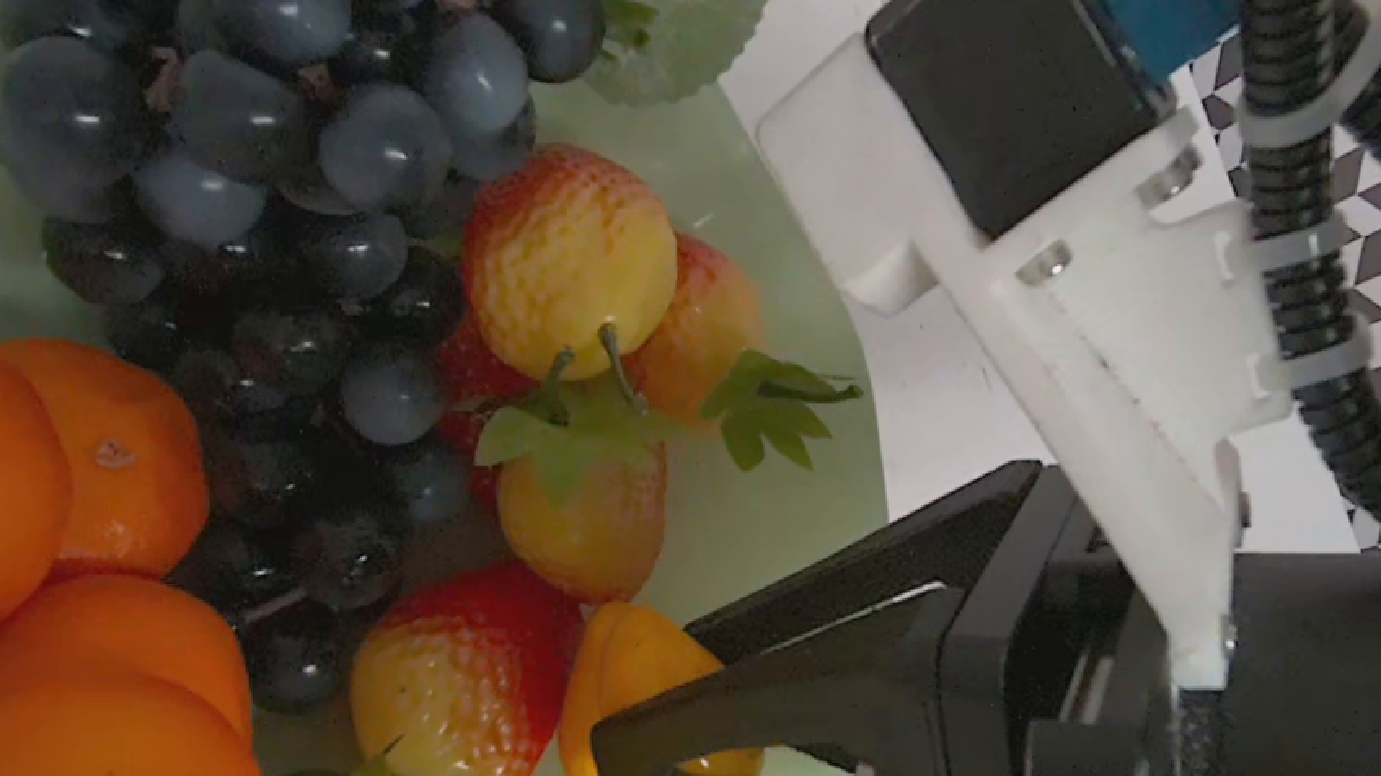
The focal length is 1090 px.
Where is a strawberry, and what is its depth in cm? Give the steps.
Position in the image: (571, 237)
Edge pixels: (569, 147), (569, 379)
Size in the image = 379 - 147 = 232 px
Actual size ≈ 4.0 cm
Depth = focal length · actual size / size in the image = 1090 · 4.0 / 232 = 18.8 cm
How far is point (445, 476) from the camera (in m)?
0.20
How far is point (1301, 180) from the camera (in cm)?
13.0
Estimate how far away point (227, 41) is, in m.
0.15
